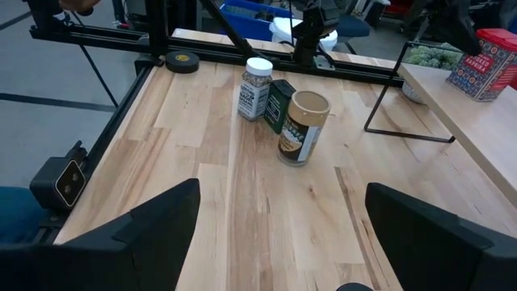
Left or right: which way must the jaws travel to line up with the tan cylinder located at (309, 105)? Tell me briefly.
The tan cylinder located at (309, 105)? right.
For the next grasp on the white-lidded jar located at (254, 93), shift left or shift right? Answer in a sentence.
The answer is left.
What is the depth gap between the gripper fingertips and the tan cylinder located at (309, 105), along the approach direction only? Use mm. Answer in a sentence.
It's 287 mm.
how far do I still have to push forward to be even with the white-lidded jar located at (254, 93)
Use mm. Tell me briefly.
Roughly 367 mm.
